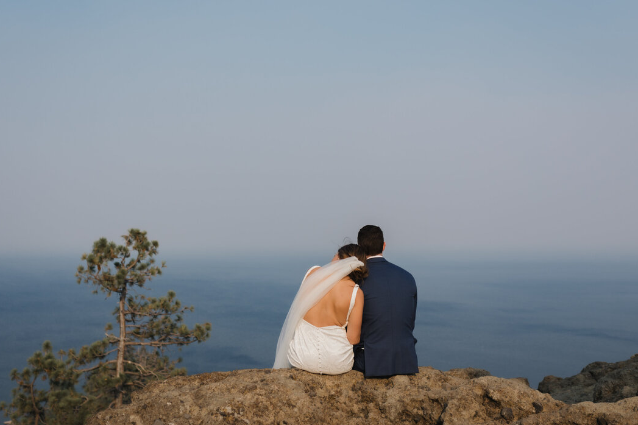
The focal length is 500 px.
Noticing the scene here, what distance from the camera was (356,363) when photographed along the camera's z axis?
17.1ft

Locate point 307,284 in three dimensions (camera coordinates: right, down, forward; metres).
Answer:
(-0.12, 0.76, 5.16)

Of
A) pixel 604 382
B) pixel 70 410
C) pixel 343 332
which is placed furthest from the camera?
pixel 70 410

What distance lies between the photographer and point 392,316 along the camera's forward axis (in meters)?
5.08

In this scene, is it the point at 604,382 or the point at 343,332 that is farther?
the point at 604,382

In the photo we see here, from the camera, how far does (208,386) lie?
464cm

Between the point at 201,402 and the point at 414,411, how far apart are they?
6.23ft

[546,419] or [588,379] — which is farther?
[588,379]

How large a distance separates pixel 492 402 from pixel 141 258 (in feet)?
55.3

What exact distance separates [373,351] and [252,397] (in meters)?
1.31

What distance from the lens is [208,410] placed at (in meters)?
4.22

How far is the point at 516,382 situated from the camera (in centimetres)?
444

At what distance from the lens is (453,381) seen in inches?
201

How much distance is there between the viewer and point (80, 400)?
16.0 metres

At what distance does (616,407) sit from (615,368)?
5.23 metres

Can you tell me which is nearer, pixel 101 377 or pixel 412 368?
pixel 412 368

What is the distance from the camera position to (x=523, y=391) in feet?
13.7

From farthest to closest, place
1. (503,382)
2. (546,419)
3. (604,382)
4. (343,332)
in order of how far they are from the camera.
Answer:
(604,382), (343,332), (503,382), (546,419)

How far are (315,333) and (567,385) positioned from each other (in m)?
5.41

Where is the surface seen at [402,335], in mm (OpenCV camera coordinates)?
(851, 1266, 5073)

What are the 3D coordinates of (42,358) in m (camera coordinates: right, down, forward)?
(-8.62, 4.61, 15.66)

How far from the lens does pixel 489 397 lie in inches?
168

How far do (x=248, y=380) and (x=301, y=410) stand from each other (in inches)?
25.8
